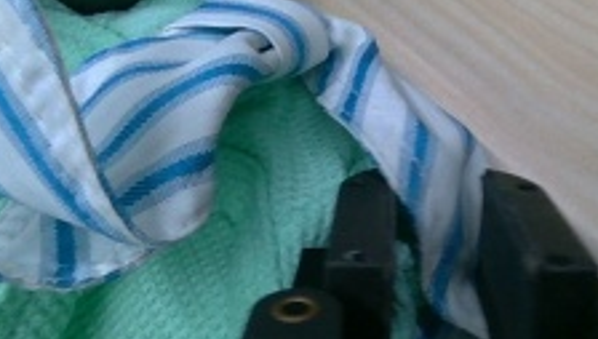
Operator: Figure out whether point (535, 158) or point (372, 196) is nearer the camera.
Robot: Point (372, 196).
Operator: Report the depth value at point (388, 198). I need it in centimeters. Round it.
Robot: 9 cm.
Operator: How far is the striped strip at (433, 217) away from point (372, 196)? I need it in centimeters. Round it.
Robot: 1 cm.
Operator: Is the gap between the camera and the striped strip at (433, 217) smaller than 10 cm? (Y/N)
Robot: Y.
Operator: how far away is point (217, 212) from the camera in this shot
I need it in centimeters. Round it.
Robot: 10 cm.
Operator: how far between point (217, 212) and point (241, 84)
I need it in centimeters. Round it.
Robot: 3 cm.
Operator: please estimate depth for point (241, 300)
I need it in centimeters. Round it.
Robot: 10 cm.
